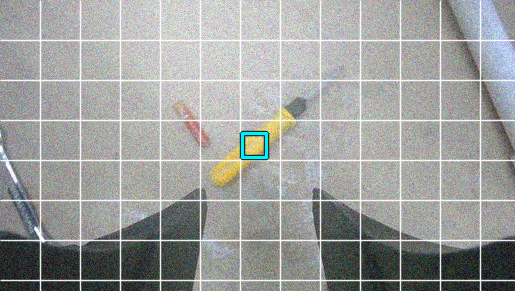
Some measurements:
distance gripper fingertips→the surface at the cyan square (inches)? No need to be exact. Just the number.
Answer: 3
